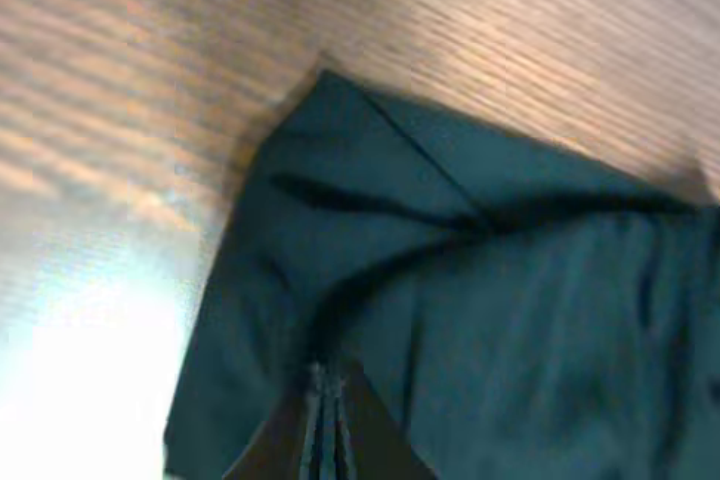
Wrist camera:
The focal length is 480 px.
Q: How much lateral travel brings the tool tip in line with the black garment at (x=534, y=296) (mm)? Use signs: + is left.
A: -112
Q: How far forward is the black garment at (x=534, y=296), measured from the fingertips along where the gripper points (mm)?
A: 134
